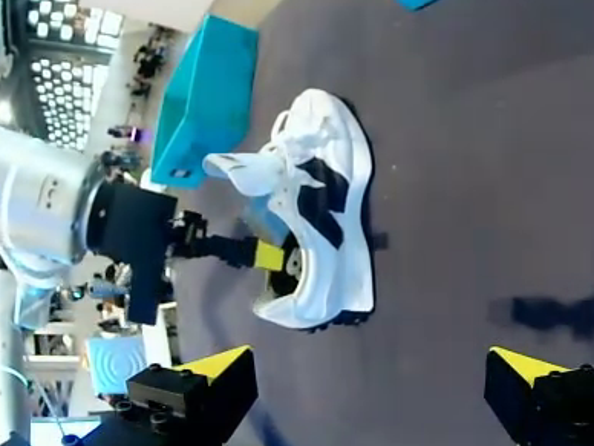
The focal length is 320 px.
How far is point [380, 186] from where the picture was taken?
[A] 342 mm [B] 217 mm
A
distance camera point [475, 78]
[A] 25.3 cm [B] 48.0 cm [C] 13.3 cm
A
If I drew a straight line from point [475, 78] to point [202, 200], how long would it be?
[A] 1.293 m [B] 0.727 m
B
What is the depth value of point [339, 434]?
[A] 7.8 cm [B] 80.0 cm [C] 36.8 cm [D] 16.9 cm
C
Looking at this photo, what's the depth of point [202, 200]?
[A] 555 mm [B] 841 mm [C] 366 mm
B
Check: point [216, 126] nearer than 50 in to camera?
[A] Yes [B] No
A
